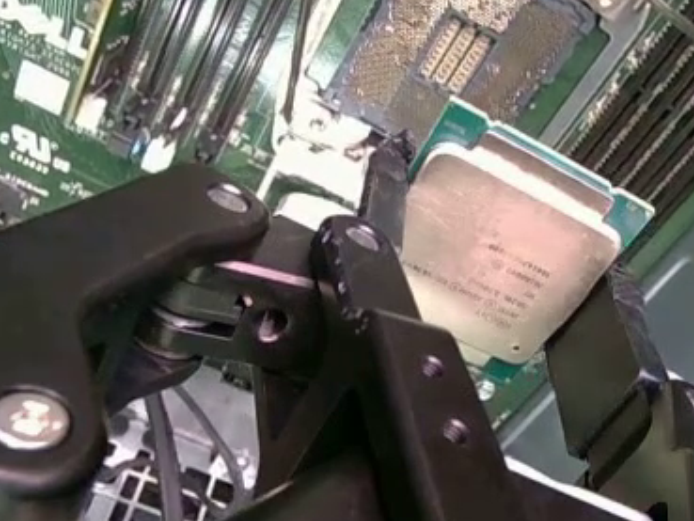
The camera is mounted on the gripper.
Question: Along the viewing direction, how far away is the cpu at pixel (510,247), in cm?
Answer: Around 14.1 cm.

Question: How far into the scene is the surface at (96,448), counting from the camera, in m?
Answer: 0.066 m from the camera.

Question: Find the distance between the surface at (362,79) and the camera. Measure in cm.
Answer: 20.5 cm or so.

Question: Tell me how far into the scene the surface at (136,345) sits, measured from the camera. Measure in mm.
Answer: Looks like 103 mm.

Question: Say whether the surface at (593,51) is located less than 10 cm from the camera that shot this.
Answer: no

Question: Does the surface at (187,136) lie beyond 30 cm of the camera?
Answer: no

